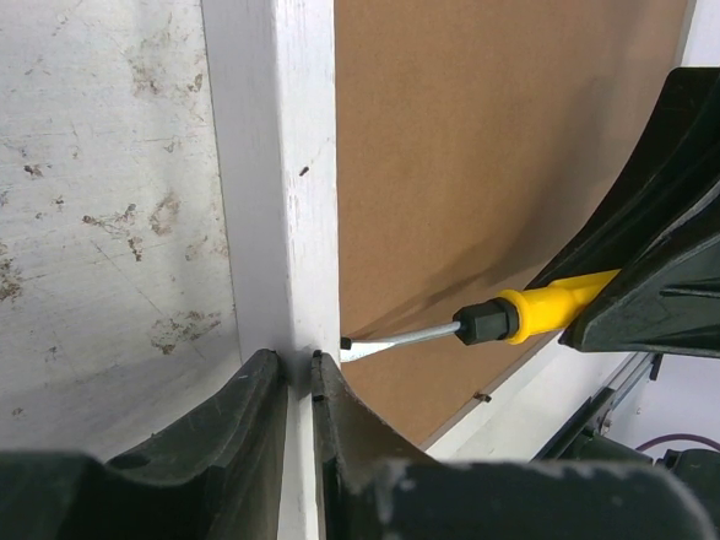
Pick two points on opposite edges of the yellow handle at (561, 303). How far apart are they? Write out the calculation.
Real size ≈ 1.7 cm
Endpoints: (557, 279), (566, 325)
Apparent size = √((566 - 557)² + (325 - 279)²) = 47 px
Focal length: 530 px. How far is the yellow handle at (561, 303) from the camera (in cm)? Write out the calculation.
Distance = focal length × real size / apparent size = 530 × 1.7 / 47 = 19.2 cm
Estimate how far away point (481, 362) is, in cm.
25.1
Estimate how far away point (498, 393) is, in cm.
27.1
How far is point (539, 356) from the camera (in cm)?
30.4
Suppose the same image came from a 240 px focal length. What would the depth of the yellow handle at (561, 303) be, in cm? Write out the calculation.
Distance = focal length × real size / apparent size = 240 × 1.7 / 47 = 8.7 cm
